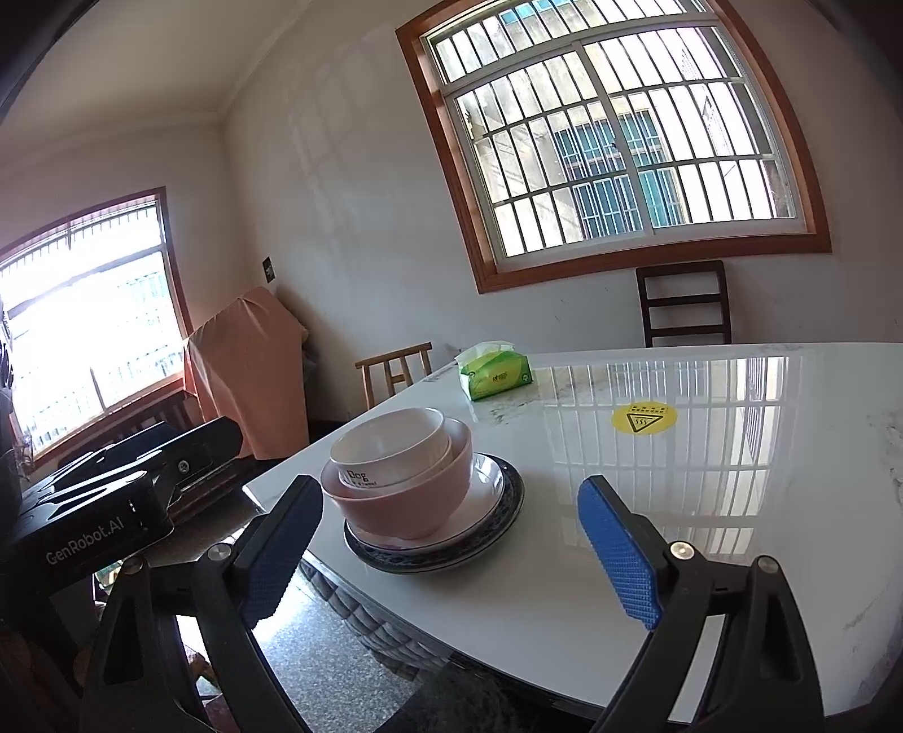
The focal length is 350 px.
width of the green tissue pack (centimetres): 13.5
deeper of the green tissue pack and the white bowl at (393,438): green tissue pack
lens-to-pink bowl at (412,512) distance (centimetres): 25.8
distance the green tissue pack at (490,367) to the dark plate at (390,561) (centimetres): 45.8
